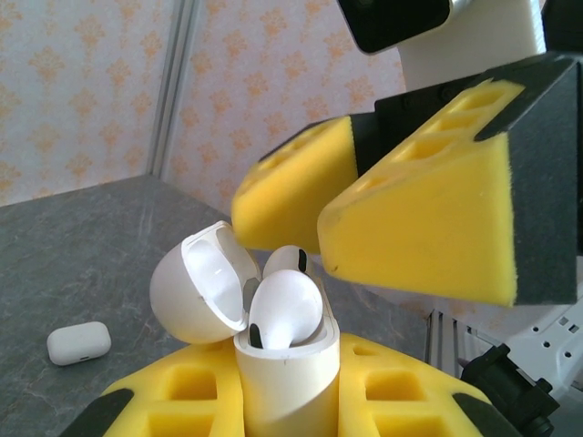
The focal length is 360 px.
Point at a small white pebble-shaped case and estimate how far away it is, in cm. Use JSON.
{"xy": [84, 341], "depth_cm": 38.7}
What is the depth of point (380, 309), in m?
0.673
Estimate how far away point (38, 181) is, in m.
0.646
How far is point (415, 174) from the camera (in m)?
0.068
